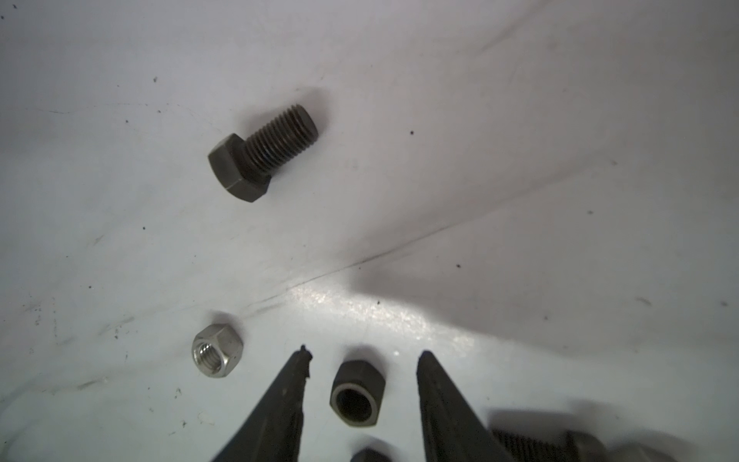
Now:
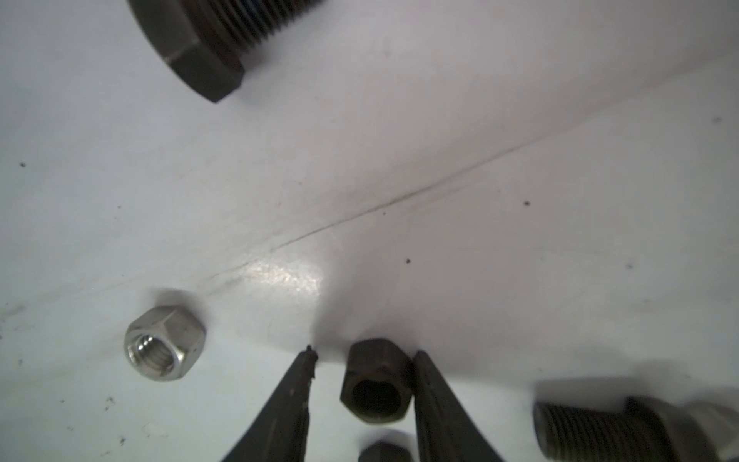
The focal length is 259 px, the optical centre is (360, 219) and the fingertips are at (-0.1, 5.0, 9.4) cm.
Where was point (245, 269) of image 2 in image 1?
[270, 301]
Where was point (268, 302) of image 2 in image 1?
[284, 326]
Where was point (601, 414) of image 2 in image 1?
[544, 445]
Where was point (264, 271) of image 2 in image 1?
[282, 304]
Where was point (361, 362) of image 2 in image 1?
[345, 376]
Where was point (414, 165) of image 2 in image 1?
[377, 237]
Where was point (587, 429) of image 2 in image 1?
[526, 457]
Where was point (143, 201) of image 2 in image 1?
[209, 253]
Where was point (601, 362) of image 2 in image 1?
[539, 397]
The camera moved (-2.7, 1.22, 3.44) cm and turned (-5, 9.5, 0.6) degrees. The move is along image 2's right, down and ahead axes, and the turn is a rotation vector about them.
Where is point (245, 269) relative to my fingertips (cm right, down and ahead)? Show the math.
Match in image 1: (270, 301)
Lens distortion: small
Without the rotation = (270, 301) rotated by (5, -9.5, -0.6) degrees = (222, 283)
Shift in x = 222 − 245 = -23 px
Pixels from centre = 222 − 360 = -138 px
Depth = (focal length × move right − pixels from centre × move ahead) ÷ shift = (259 × (-2.7) − (-138) × 3.44) ÷ (-23) = (-699.3 − (-474.72)) ÷ (-23) = -224.58 ÷ (-23) = 9.8 cm
Right of the camera = (x − centre x) × depth ÷ focal length = (245 − 360) × 9.8 ÷ 259 = -4.4 cm
Down from the camera = (y − centre y) × depth ÷ focal length = (269 − 219) × 9.8 ÷ 259 = 1.9 cm
Offset = (right, down, depth) − fingertips = (-4.4, 1.9, 9.8) − (-0.1, 5.0, 9.4) = (-4.3, -3.1, 0.4) cm
If I closed now, would that point be between the fingertips? no
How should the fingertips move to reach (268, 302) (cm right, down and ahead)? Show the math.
Match in image 1: (284, 326)
Lens distortion: small
Without the rotation = (284, 326) rotated by (5, -9.5, -0.6) degrees = (239, 307)
Shift in x = 239 − 268 = -29 px
Pixels from centre = 239 − 360 = -121 px
Depth = (focal length × move right − pixels from centre × move ahead) ÷ shift = (259 × (-2.7) − (-121) × 3.44) ÷ (-29) = (-699.3 − (-416.24)) ÷ (-29) = -283.06 ÷ (-29) = 9.8 cm
Right of the camera = (x − centre x) × depth ÷ focal length = (268 − 360) × 9.8 ÷ 259 = -3.5 cm
Down from the camera = (y − centre y) × depth ÷ focal length = (302 − 219) × 9.8 ÷ 259 = 3.1 cm
Offset = (right, down, depth) − fingertips = (-3.5, 3.1, 9.8) − (-0.1, 5.0, 9.4) = (-3.4, -1.9, 0.4) cm
If I closed now, would that point be between the fingertips? maybe
